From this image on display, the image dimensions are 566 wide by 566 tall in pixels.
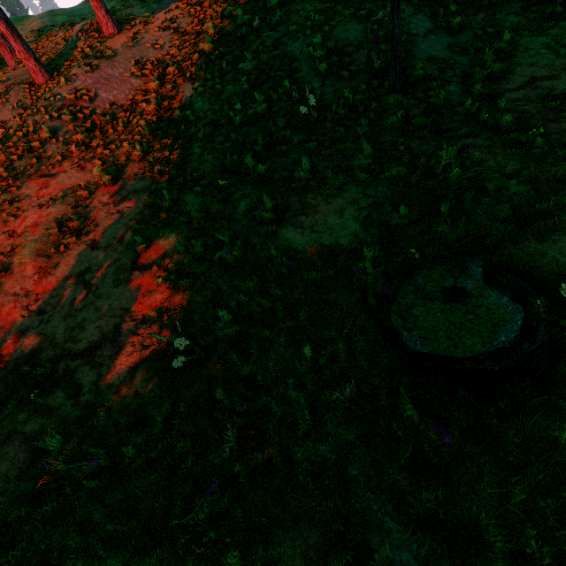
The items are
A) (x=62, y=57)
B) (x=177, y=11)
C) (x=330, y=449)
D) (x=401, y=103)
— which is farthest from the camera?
(x=62, y=57)

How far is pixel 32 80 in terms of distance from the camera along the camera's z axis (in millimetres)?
14734

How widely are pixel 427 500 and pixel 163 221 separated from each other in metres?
6.88

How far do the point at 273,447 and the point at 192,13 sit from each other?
17.4m

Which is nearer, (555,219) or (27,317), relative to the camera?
(555,219)

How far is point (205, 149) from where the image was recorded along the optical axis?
7297 millimetres

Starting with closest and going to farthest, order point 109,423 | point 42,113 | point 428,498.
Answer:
1. point 428,498
2. point 109,423
3. point 42,113

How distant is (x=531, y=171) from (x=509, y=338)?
3126 mm

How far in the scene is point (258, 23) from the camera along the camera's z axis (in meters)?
9.35

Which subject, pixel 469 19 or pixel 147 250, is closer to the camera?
pixel 147 250

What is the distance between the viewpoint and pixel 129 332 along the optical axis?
5230mm

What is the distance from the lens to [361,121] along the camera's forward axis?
19.9 feet

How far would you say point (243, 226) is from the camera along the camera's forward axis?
5.58 m

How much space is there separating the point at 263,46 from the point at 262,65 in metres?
0.99

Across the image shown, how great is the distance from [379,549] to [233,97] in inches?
384

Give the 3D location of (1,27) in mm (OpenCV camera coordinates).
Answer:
(-12838, -11629, 12898)

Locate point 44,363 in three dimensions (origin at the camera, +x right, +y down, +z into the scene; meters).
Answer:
(-4.27, 1.43, 5.07)

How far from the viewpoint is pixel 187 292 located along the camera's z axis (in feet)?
16.9

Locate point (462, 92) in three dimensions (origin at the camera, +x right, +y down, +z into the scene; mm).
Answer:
(3875, -4104, 6094)

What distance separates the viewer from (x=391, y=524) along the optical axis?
8.70 feet

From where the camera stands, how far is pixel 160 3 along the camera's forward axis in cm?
1862

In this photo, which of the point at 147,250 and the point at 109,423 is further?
the point at 147,250

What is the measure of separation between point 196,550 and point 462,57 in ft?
35.4
